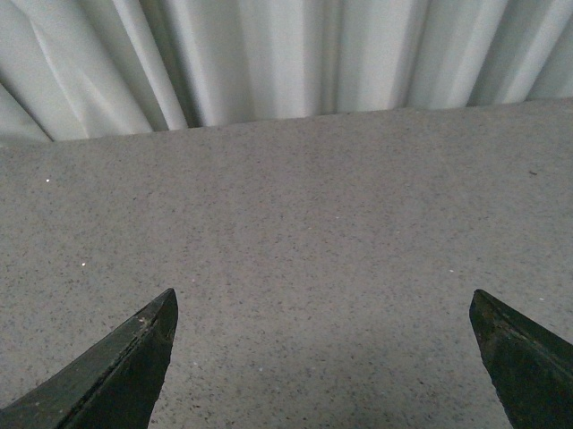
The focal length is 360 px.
- Does the spot at (80, 27) or the spot at (200, 62) sit farther from the camera?
- The spot at (200, 62)
- For the spot at (71, 214) and the spot at (158, 113), whose distance to the camera is larger?
- The spot at (158, 113)
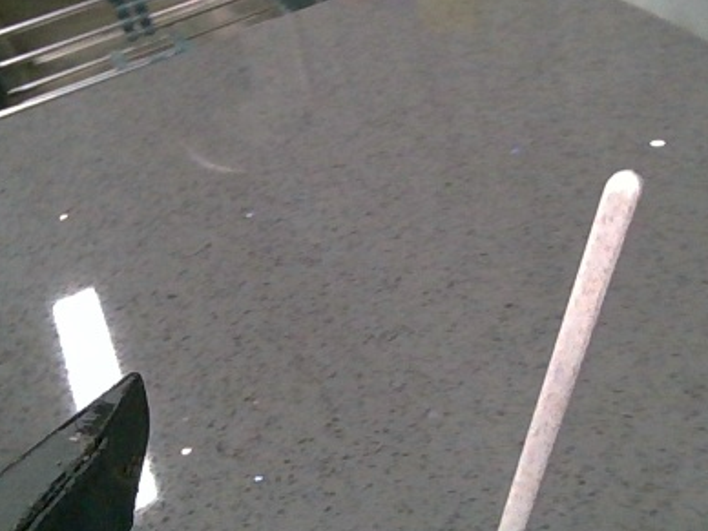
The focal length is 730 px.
- Does the spot at (143, 289) or the spot at (223, 420) sit farther from the camera?
- The spot at (143, 289)
- For the spot at (252, 351) and the spot at (84, 97), whose distance to the camera is larger?
- The spot at (84, 97)
